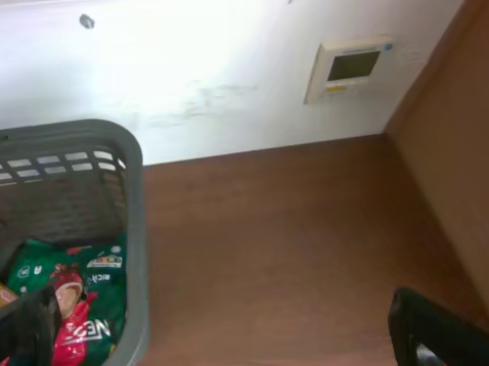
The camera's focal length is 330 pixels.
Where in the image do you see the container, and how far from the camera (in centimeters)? (34, 182), 45.5 cm
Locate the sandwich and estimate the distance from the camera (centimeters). This image doesn't seem to have a sandwich in it.
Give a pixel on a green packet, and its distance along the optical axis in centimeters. (94, 279), 46.3 cm
